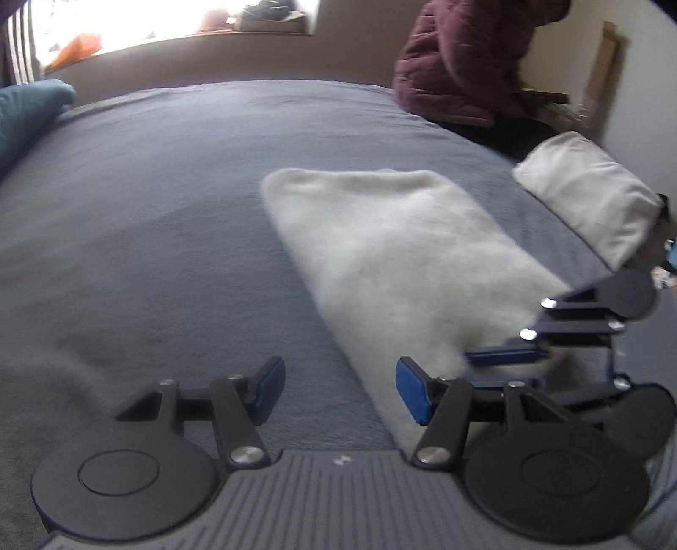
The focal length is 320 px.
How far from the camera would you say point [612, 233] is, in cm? Close to 40.1 cm.
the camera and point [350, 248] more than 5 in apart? Yes.
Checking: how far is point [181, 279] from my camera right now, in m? 0.241 m from the camera.
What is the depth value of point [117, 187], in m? Roughly 0.316 m.
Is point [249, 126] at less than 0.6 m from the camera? Yes.
